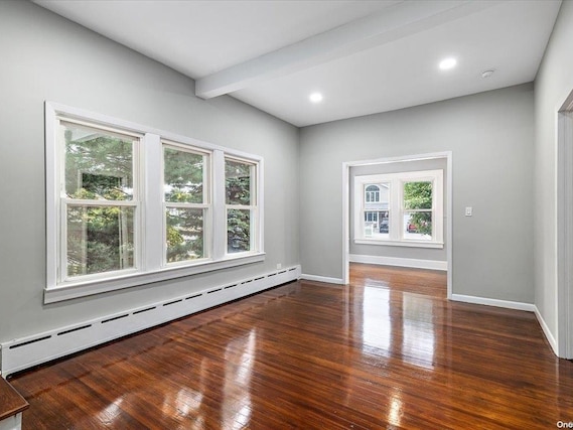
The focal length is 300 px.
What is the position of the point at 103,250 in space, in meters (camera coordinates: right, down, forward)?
(-1.85, 0.36, 3.07)

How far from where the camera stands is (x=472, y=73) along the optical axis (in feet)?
11.7

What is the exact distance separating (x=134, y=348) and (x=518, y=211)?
15.6ft

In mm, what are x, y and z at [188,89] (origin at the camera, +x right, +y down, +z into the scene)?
(-1215, -1566, 3767)

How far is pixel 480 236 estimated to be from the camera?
13.6 feet

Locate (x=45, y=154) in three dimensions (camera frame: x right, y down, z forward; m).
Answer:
(-2.01, -0.50, 2.55)

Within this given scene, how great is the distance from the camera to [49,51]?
2.58 metres

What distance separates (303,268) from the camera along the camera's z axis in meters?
5.83

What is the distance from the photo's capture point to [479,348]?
9.08ft

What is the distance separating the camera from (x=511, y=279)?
3.95m

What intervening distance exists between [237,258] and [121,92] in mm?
2497

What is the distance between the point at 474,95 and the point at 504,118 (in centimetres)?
51

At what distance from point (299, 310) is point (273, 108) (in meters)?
3.13

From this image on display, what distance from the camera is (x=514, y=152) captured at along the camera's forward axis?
12.9ft

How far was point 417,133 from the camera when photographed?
15.3ft

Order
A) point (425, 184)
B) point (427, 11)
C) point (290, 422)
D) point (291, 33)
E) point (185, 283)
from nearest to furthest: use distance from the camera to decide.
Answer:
point (290, 422), point (427, 11), point (291, 33), point (185, 283), point (425, 184)

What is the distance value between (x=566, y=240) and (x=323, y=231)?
3493mm

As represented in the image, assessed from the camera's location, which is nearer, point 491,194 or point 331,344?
point 331,344

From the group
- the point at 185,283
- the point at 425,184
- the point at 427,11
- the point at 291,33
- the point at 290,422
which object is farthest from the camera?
the point at 425,184

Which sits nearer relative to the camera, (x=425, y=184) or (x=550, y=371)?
(x=550, y=371)

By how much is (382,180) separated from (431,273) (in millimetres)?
2616

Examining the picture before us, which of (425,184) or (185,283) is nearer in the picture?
(185,283)

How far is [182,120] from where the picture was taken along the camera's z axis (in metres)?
3.70
